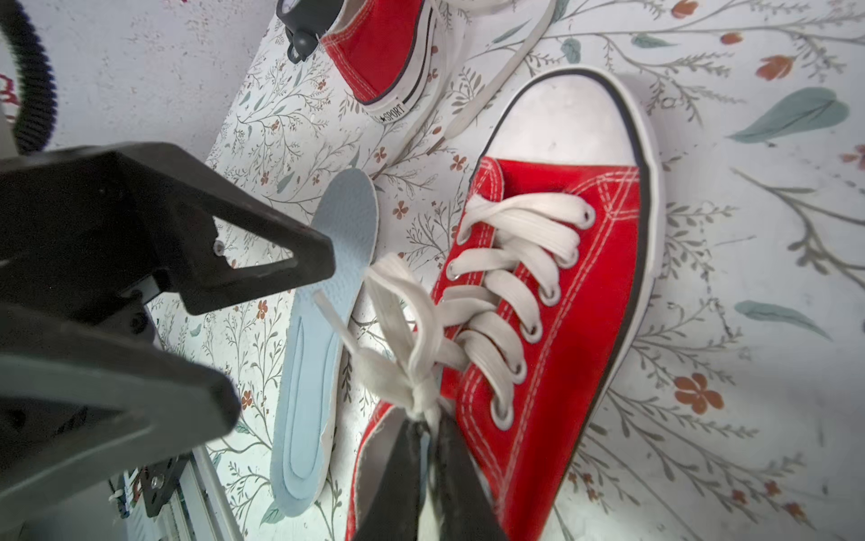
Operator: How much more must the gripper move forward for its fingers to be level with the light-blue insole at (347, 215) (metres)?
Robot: In the gripper's forward direction, the gap from the tips to the light-blue insole at (347, 215) measures 0.182 m.
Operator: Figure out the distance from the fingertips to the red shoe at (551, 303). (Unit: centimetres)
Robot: Distance from the claw tips to the red shoe at (551, 303) is estimated at 6.1 cm.
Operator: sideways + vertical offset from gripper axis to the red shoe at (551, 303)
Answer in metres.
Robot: To center the red shoe at (551, 303) on the tool axis, the gripper moves 0.045 m right and 0.025 m up.
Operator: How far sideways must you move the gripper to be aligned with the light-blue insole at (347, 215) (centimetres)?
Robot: Laterally, the light-blue insole at (347, 215) lies away from the gripper tips by 7.1 cm left.
